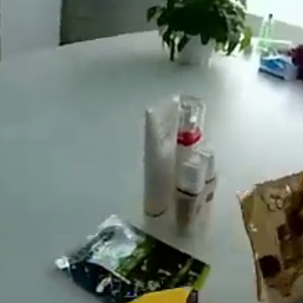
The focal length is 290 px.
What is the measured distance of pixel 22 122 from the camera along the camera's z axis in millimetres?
643

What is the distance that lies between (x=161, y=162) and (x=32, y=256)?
21.4 centimetres

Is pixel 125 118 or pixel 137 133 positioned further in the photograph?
pixel 125 118

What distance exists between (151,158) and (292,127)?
1.677 feet

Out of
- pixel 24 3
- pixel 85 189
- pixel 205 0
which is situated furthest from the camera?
pixel 24 3

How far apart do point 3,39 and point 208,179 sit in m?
2.862

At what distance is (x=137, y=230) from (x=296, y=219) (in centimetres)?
28.7

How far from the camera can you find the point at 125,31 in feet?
10.163

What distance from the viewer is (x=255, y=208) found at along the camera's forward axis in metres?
0.132

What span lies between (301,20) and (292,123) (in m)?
1.825

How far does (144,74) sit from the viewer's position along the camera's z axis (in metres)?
0.965

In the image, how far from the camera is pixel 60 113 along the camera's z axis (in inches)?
27.10

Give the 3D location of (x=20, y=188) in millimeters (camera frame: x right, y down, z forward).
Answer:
(-226, 61, 458)

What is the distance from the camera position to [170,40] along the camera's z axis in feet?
3.325

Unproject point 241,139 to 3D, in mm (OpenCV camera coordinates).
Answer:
(197, -28, 623)

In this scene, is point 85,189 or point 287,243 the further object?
point 85,189

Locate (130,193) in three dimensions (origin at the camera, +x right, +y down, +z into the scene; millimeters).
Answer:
(-34, 65, 465)

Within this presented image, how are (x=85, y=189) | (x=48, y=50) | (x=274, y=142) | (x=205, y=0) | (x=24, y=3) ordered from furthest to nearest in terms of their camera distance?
(x=24, y=3) > (x=48, y=50) > (x=205, y=0) > (x=274, y=142) > (x=85, y=189)

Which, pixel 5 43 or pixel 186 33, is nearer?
pixel 186 33

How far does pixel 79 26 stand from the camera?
3.460m

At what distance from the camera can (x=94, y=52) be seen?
118.3 centimetres

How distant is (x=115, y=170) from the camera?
0.513 meters

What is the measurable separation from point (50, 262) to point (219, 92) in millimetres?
696
